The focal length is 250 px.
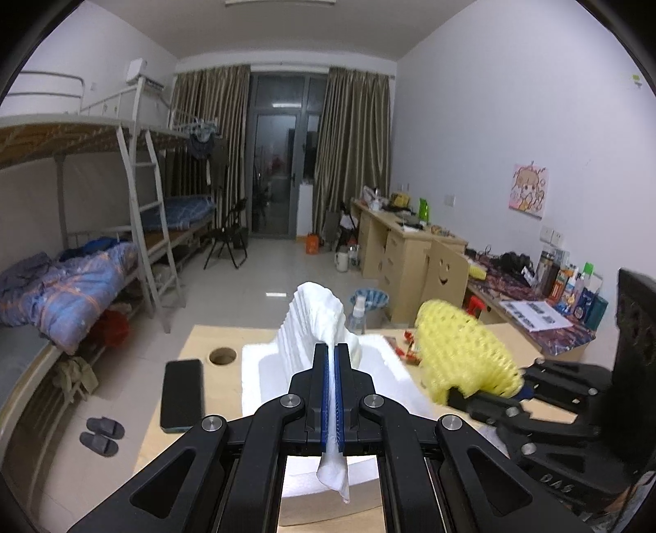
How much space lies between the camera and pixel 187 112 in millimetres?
2594

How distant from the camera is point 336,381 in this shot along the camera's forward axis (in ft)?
0.325

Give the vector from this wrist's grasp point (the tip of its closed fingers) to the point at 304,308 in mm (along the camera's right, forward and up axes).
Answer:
(-16, 29, 20)

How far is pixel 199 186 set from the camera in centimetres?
309.3

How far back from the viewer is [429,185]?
230.9cm

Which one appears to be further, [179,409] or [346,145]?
[346,145]

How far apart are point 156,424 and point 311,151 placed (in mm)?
3753

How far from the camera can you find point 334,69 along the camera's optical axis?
264.6cm

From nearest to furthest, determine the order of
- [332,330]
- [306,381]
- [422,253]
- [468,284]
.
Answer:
[306,381]
[332,330]
[468,284]
[422,253]

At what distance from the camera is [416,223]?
2073mm

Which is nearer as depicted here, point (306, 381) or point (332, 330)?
point (306, 381)

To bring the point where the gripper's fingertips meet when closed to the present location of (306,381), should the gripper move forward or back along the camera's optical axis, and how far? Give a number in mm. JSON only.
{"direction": "back", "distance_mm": 35}

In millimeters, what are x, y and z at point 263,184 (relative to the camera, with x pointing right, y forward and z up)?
(-979, 3457, 1495)

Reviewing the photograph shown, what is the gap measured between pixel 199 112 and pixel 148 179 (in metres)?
1.207

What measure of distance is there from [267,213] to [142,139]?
238.9cm

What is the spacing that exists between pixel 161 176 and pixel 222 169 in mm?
1031

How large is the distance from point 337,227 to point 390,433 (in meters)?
3.228

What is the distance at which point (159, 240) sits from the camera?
183.2 centimetres

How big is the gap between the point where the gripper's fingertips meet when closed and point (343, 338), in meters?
0.016

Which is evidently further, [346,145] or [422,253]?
[346,145]

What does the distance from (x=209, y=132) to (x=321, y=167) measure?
5.364 feet

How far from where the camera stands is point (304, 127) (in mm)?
3160

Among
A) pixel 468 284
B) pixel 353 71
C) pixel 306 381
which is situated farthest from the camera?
pixel 353 71

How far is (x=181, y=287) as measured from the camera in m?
2.165

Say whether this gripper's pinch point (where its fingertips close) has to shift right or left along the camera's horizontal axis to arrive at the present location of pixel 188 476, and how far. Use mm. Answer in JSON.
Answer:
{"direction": "left", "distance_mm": 36}

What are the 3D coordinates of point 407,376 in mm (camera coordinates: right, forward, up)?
(84, 253, -99)

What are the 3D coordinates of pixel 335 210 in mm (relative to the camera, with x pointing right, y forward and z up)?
(73, 3293, 1004)
